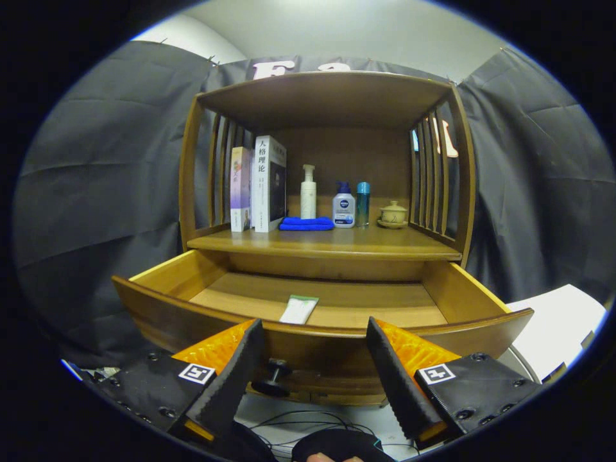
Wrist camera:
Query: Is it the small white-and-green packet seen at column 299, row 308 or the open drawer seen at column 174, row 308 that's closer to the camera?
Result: The open drawer.
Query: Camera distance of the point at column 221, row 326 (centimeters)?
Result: 15.2 cm.
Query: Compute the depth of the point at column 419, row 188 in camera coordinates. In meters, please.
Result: 0.520 m.
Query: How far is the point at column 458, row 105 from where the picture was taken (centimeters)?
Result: 24.0 cm.
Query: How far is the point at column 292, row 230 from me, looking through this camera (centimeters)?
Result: 51.2 cm.
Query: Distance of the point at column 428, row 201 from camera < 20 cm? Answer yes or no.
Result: No.
